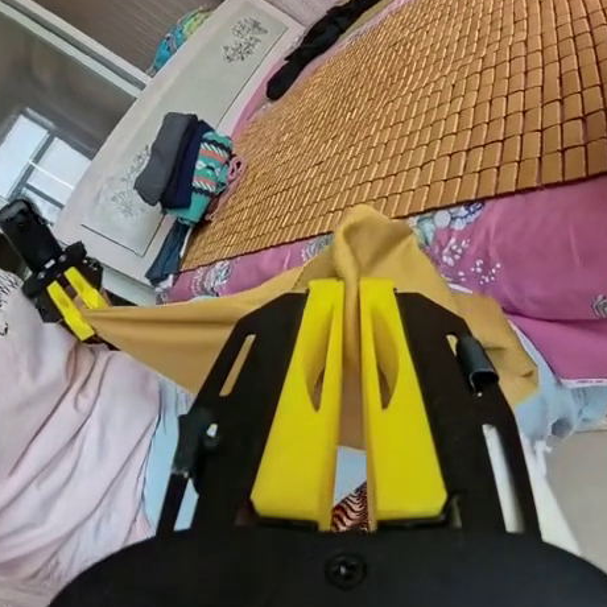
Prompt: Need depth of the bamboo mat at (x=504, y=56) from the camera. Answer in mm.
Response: 382 millimetres.

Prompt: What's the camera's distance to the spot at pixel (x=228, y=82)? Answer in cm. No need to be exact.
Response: 175 centimetres.

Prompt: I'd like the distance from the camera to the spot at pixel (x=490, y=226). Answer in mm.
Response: 313 millimetres.

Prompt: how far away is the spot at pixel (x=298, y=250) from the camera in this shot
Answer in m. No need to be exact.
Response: 0.60 metres.

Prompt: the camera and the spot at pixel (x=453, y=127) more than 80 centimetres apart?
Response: No.

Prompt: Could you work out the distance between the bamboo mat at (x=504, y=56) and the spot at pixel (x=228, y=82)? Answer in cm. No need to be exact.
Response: 174 centimetres.

